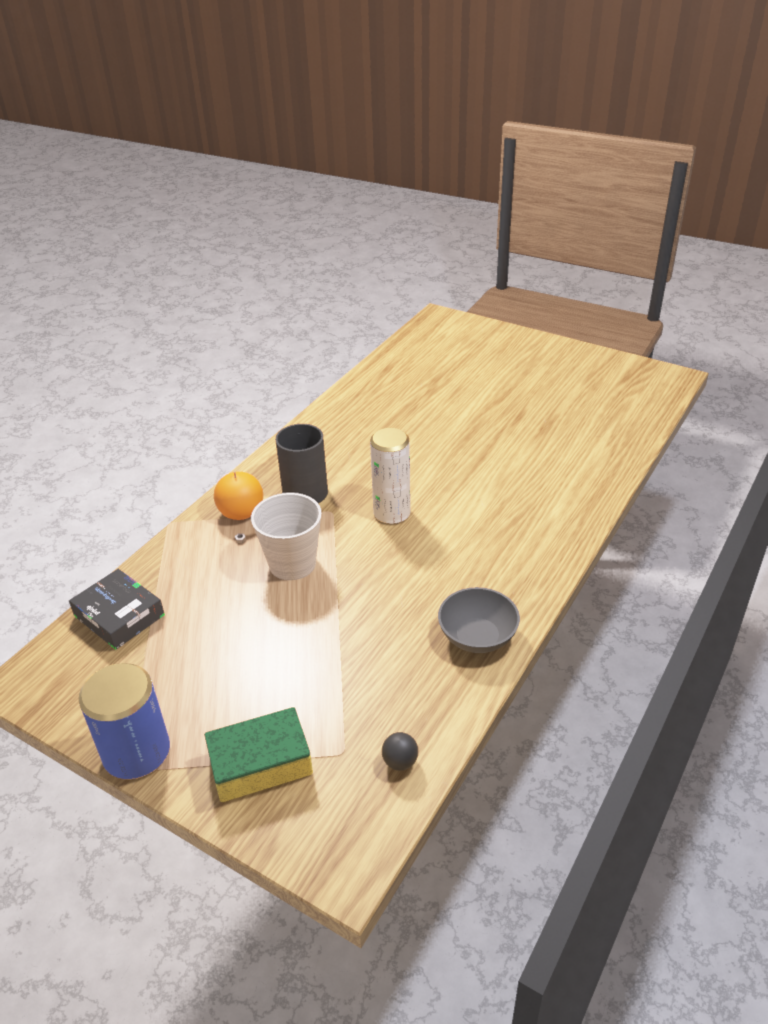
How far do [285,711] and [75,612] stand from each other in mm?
338

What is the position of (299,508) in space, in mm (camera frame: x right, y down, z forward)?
(-113, -5, 1197)

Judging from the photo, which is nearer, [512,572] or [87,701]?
[87,701]

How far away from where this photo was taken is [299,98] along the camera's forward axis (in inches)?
157.80

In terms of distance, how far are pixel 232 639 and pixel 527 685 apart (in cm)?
91.2

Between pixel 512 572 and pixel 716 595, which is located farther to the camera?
pixel 512 572

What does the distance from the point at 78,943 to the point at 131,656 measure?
2.243ft

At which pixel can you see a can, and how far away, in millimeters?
[390,475], 1210 millimeters

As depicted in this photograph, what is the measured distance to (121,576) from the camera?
3.807ft

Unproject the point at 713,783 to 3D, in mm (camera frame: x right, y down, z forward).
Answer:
(613, 505, 1670)

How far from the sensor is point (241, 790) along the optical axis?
93.4 centimetres

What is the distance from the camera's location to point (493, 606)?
1.119m

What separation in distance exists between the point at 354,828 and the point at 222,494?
520 mm

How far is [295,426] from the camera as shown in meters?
1.291

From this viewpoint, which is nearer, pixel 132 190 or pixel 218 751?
pixel 218 751

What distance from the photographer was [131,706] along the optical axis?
89.9 centimetres

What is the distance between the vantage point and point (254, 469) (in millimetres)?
1378

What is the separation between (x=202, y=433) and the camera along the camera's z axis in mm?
2591
